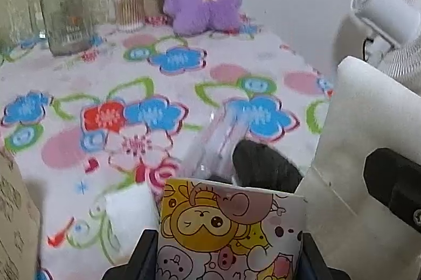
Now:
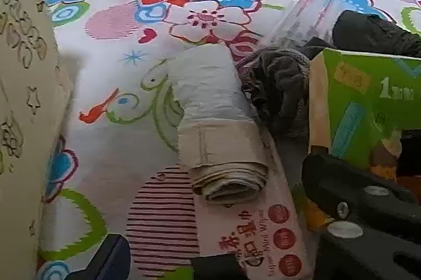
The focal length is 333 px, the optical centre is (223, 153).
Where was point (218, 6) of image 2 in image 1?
[147, 130]
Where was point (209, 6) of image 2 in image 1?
[139, 130]
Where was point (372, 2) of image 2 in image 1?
[280, 104]
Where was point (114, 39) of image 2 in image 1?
[65, 168]
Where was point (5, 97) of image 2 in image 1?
[3, 248]
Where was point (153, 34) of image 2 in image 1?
[96, 163]
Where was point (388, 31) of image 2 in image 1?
[269, 162]
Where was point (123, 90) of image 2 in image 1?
[77, 218]
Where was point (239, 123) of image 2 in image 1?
hidden
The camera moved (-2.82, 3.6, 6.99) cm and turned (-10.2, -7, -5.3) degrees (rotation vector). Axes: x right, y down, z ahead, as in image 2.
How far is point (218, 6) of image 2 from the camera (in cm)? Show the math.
Match in image 1: (147, 130)
Lens distortion: too large to triangulate
Depth: about 26.0 cm
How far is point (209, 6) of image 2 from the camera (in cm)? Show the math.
Match in image 1: (139, 130)
Lens distortion: too large to triangulate
Depth: about 26.0 cm
